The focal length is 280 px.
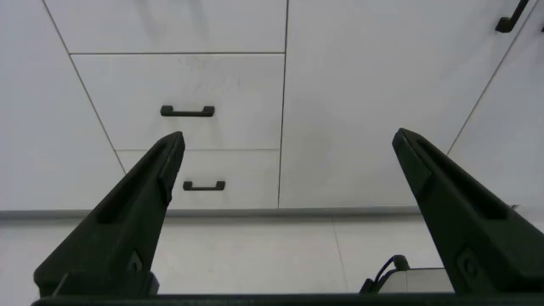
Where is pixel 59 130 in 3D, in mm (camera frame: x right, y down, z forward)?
(-443, -52, 581)

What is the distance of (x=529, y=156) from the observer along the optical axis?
26.13 inches

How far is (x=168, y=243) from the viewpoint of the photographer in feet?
2.57

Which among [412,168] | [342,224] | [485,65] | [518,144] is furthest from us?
[342,224]

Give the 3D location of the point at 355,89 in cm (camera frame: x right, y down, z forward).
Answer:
(16.0, -12.5, 52.9)

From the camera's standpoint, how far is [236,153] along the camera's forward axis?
2.041 feet

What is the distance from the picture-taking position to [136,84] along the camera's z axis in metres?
0.52

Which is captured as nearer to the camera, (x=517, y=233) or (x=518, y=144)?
(x=517, y=233)

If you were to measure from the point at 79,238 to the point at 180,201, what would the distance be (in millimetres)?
683

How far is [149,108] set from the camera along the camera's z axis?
549 mm

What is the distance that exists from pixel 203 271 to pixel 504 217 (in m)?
0.76

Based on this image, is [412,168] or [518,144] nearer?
[412,168]

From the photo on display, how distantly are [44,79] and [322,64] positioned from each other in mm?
508

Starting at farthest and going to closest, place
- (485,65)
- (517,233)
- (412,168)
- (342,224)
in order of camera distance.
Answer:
1. (342,224)
2. (485,65)
3. (412,168)
4. (517,233)

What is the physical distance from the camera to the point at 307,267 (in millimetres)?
752

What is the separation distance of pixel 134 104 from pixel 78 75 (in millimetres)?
104

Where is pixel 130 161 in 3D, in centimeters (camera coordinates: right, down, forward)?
(-32.1, 1.5, 63.6)

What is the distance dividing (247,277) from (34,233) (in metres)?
0.62

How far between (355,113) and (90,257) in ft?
1.81

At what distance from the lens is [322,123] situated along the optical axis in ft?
1.89

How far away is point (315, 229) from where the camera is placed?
2.720ft

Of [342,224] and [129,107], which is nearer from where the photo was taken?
[129,107]

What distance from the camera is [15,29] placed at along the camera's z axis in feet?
1.49
